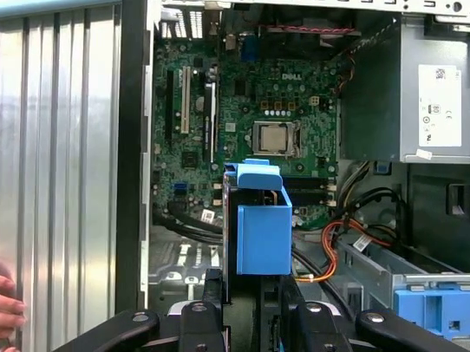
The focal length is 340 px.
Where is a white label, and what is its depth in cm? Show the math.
Position in the image: (442, 106)
Edge pixels: (439, 65), (439, 146)
Apparent span = 146 - 65 = 81 px
Actual span ~ 7.8 cm
Depth = focal length * actual span / apparent span = 340 * 7.8 / 81 = 32.7 cm
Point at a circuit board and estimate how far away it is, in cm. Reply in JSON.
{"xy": [213, 135], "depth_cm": 38.3}
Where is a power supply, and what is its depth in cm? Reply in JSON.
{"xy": [377, 101], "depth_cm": 36.8}
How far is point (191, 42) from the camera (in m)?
0.451
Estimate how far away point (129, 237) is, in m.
0.290
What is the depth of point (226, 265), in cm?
13.5
